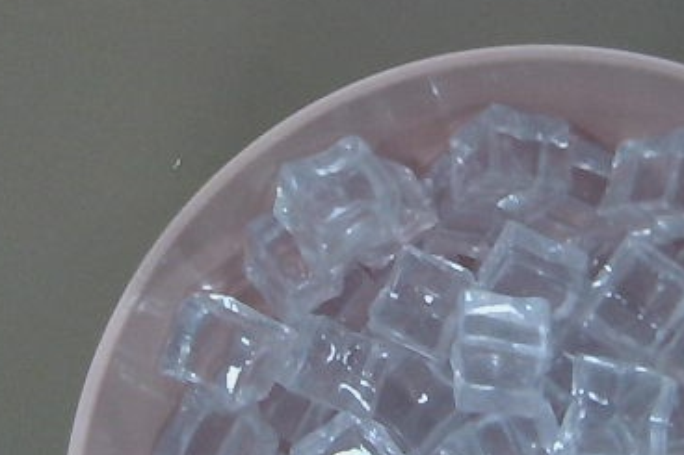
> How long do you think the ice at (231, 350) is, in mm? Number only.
30
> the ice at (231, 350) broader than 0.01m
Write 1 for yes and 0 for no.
1
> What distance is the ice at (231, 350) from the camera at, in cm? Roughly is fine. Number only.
21
